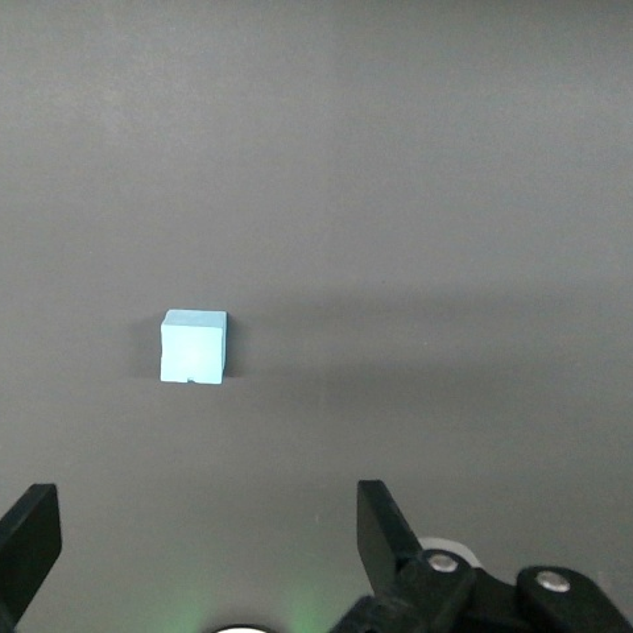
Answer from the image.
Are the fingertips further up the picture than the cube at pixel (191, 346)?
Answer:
no
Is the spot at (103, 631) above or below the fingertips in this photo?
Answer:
below
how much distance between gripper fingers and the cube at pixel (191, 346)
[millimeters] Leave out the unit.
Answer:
333
